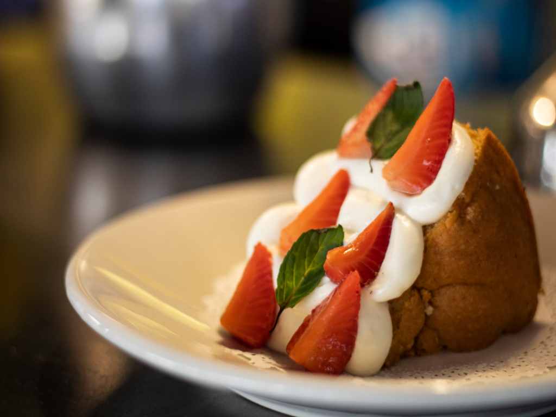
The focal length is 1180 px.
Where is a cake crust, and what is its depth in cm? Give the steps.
Location: (472, 265)
Opposite edges: (435, 352), (512, 161)
Size in the image = sqrt((512 - 435)^2 + (352 - 161)^2) = 206 px
Actual size: about 6.2 cm
Distance from the camera = focal length * actual size / size in the image = 1180 * 6.2 / 206 = 35.5 cm
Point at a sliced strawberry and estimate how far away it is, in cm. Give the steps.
Location: (423, 144)
Opposite edges: (400, 191), (452, 85)
Size in the image = sqrt((452 - 400)^2 + (191 - 85)^2) = 118 px
Actual size: about 3.5 cm
Distance from the camera = focal length * actual size / size in the image = 1180 * 3.5 / 118 = 35.0 cm
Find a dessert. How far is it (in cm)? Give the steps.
Location: (392, 243)
Opposite edges: (244, 341), (512, 165)
Size in the image = sqrt((512 - 244)^2 + (341 - 165)^2) = 321 px
Actual size: about 9.7 cm
Distance from the camera = focal length * actual size / size in the image = 1180 * 9.7 / 321 = 35.7 cm
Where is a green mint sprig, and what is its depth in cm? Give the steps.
Location: (304, 265)
Opposite edges: (275, 326), (339, 225)
Size in the image = sqrt((339 - 275)^2 + (326 - 225)^2) = 120 px
Actual size: about 3.6 cm
Distance from the camera = focal length * actual size / size in the image = 1180 * 3.6 / 120 = 35.4 cm
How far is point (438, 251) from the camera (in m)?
0.352
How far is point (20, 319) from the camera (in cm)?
41.0
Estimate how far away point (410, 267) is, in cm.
34.4
